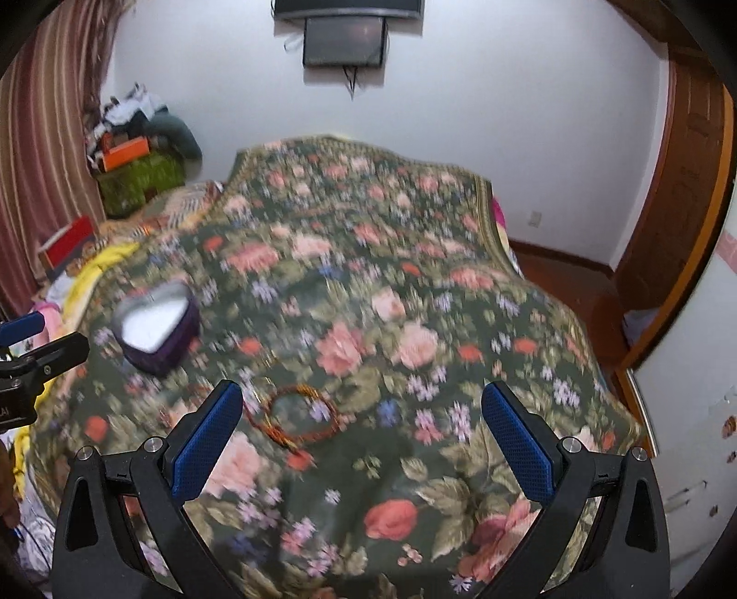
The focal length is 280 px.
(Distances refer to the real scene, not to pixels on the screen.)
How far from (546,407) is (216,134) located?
188.2 cm

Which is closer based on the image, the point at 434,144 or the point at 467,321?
the point at 467,321

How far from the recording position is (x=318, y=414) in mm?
212

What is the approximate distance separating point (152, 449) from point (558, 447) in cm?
11.8

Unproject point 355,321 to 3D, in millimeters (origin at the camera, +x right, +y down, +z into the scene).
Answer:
(-3, 17, 279)

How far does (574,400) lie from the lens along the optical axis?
0.161 m

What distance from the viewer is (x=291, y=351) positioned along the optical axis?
260 millimetres

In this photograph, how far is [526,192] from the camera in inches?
55.05

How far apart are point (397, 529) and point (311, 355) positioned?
6.80 inches

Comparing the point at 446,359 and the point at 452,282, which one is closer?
the point at 446,359

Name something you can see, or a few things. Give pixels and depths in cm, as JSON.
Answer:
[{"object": "tin", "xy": [154, 325], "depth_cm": 22.9}]

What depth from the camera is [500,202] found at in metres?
1.473

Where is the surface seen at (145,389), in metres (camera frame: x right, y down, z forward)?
(-0.195, 0.077, 0.198)

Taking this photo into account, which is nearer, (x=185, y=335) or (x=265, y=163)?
(x=185, y=335)

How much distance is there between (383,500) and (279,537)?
0.069m

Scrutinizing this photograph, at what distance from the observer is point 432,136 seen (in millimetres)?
1282

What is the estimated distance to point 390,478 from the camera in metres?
0.143

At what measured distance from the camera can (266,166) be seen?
65.7 centimetres
